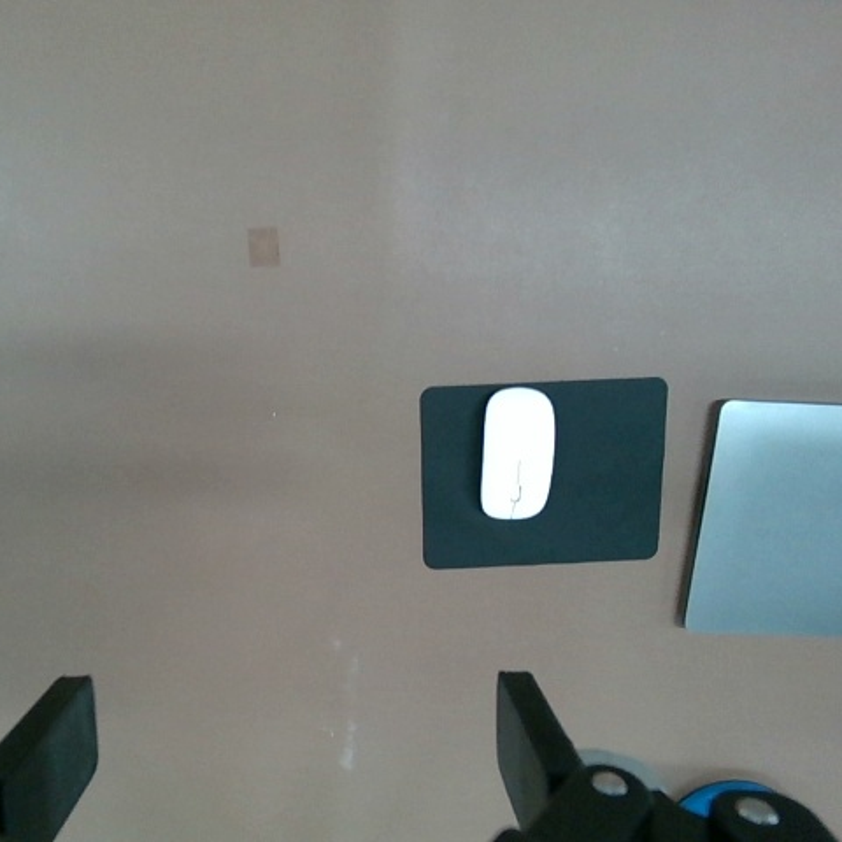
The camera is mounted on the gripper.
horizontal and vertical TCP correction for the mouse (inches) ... 6 right and 0 up
